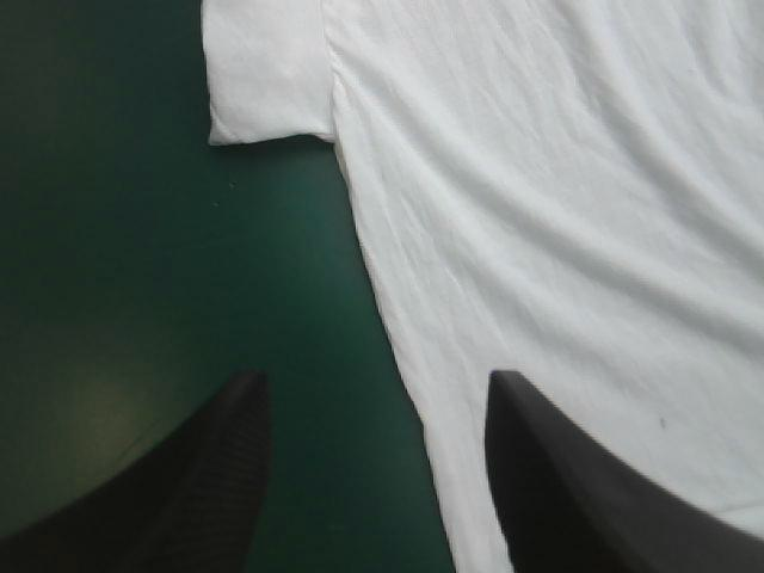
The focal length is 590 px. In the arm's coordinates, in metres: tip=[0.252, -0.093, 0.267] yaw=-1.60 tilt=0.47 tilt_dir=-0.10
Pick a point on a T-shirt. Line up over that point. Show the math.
T-shirt: pixel (550, 158)
Spot straight below the gripper: (368, 355)
Gap right in the image ≈ 0.100 m
Gap up in the image ≈ 0.101 m
Image right, in the arm's axes = (cos(yaw), sin(yaw)) = (cos(-1.60), sin(-1.60)) = (-0.029, -1.000)
Image up, in the arm's axes = (-sin(yaw), cos(yaw)) = (1.000, -0.029)
Move = gap right × image right + gap up × image up = 0.100 × (-0.029, -1.000) + 0.101 × (1.000, -0.029) = (0.098, -0.103) m
Goal = tip + move = (0.252, -0.093) + (0.098, -0.103) = (0.350, -0.196) m
Length of the move = √(0.098² + (-0.103)²) = 0.142 m
Lined up before moving (within 0.02 m)? 0.142 ≥ 0.02, so no
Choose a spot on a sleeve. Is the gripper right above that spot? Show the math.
Sleeve: pixel (269, 68)
Spot straight below the gripper: (368, 355)
Gap right in the image ≈ -0.049 m
Gap up in the image ≈ 0.155 m
Image right, in the arm's axes = (cos(yaw), sin(yaw)) = (cos(-1.60), sin(-1.60)) = (-0.029, -1.000)
Image up, in the arm's axes = (-sin(yaw), cos(yaw)) = (1.000, -0.029)
Move = gap right × image right + gap up × image up = -0.049 × (-0.029, -1.000) + 0.155 × (1.000, -0.029) = (0.156, 0.045) m
Goal = tip + move = (0.252, -0.093) + (0.156, 0.045) = (0.408, -0.048) m
Length of the move = √(0.156² + 0.045²) = 0.162 m
Lined up (within 0.02 m)? 0.162 ≥ 0.02, so no
